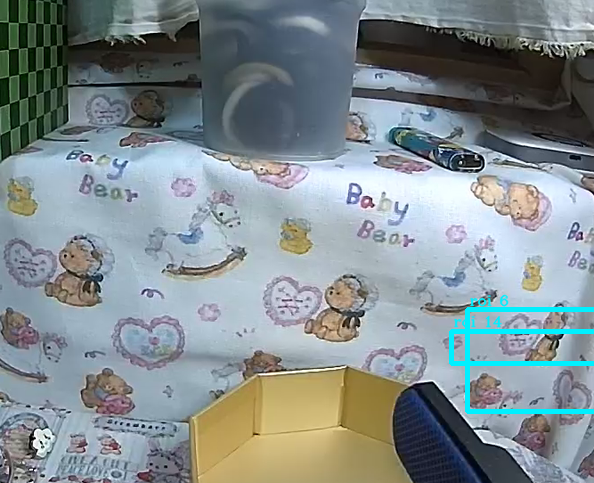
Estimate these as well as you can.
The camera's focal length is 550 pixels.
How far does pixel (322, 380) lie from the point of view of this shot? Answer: about 27.6 cm
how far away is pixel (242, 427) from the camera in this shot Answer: about 26.3 cm
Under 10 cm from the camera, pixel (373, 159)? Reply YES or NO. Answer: NO
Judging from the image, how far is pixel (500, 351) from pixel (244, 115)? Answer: about 18.6 cm
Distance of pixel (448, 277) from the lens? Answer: about 26.5 cm
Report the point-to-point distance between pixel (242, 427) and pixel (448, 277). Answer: about 12.6 cm
